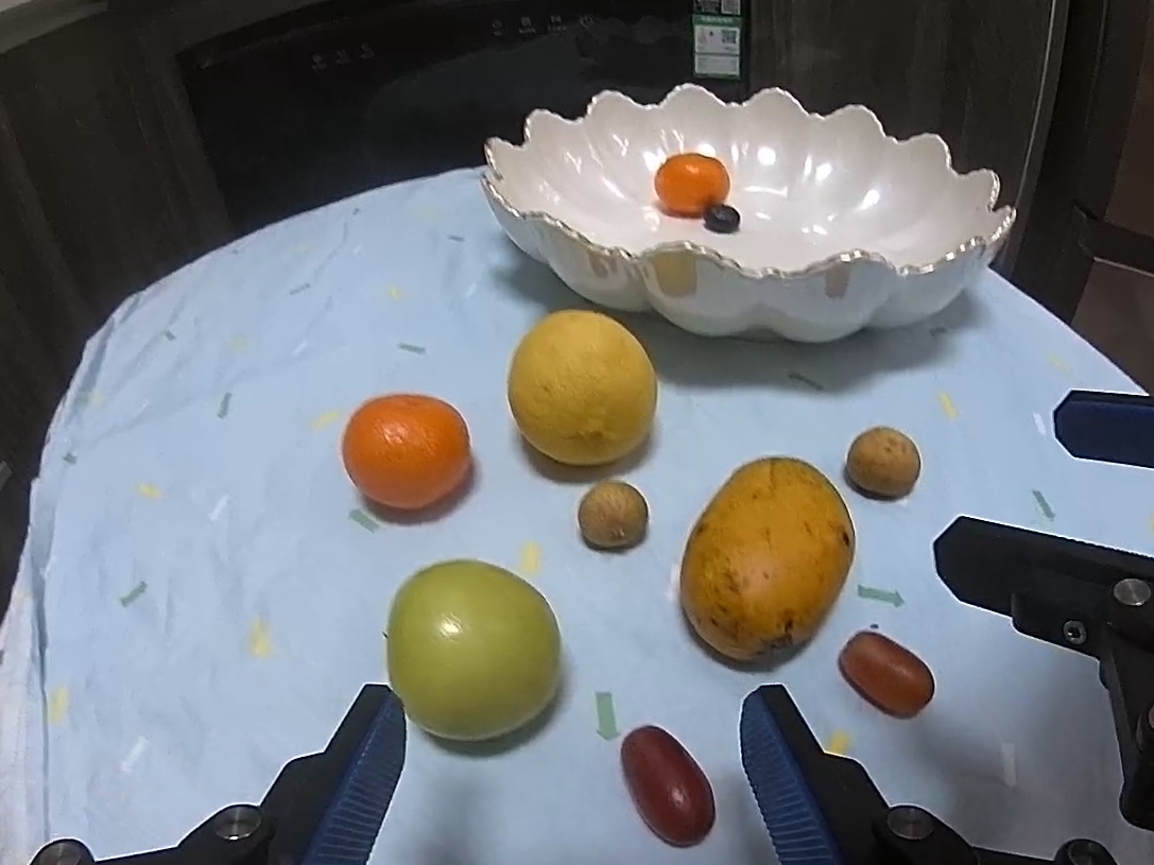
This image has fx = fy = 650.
Question: Given the blueberry and the oven, return the one farther from the camera.
Answer: oven

Question: For a two-finger grasp, how wide is the yellow citrus, in cm?
Answer: 5.3

Question: How distant is the white scalloped bowl at (855, 284) from the green apple at (472, 650), in cm?
Answer: 18.6

Question: Which is at less depth: the white scalloped bowl or the mango?
Answer: mango

Question: distance from camera to the green apple, in cm?
Answer: 15.1

Question: Is the yellow citrus farther from the camera than the cloth, or is it the other way around?
Answer: cloth

Question: Does the green apple fit in 9 cm of space side to side?
Answer: yep

